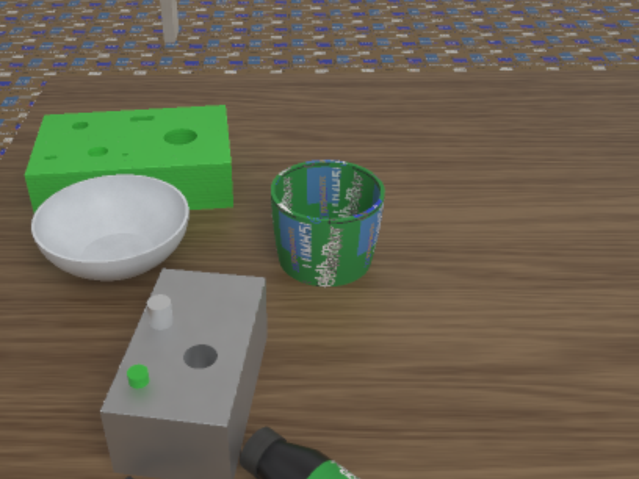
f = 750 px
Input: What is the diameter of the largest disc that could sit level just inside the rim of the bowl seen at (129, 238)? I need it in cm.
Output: Approx. 12.7 centimetres
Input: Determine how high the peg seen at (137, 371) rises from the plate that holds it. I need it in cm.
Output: Approx. 0.8 centimetres
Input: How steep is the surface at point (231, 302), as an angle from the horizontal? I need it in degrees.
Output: Approx. 0 deg
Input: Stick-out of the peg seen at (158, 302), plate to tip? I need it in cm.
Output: Approx. 1.8 centimetres
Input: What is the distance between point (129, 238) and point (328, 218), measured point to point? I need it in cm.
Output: Approx. 18.3 centimetres
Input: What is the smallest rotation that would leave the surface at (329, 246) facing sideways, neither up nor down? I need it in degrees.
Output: Approx. 4 deg
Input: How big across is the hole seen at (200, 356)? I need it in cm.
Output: Approx. 2.2 centimetres
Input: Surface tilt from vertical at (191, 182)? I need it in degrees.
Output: Approx. 0 deg
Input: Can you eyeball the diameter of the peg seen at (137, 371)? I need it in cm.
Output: Approx. 1.3 centimetres
